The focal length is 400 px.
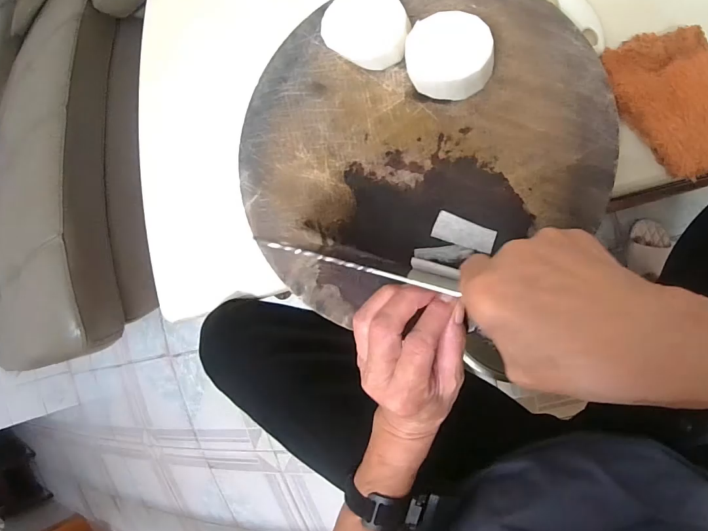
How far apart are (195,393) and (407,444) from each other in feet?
3.29

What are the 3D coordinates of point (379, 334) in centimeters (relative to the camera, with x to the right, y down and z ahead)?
(1.5, 4.3, 24.7)

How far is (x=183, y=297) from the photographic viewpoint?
45.2cm

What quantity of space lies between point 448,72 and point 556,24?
9.9 centimetres

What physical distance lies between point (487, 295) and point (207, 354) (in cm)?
30.1

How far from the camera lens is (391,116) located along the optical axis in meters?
0.29

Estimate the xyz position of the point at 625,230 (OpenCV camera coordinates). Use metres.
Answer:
(0.510, -0.069, 0.637)

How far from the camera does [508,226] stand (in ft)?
0.85

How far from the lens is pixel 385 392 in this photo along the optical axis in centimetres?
25.6

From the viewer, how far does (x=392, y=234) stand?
29.3 cm

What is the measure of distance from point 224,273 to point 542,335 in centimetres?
35.9

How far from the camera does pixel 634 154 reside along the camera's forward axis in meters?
0.25

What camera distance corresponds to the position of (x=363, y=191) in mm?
303

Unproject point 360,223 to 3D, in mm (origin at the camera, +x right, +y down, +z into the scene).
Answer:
(5, -32, 304)

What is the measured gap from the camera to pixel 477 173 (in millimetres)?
268

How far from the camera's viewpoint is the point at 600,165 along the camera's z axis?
0.755 ft

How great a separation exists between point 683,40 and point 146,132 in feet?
2.01

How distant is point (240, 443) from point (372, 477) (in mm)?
903
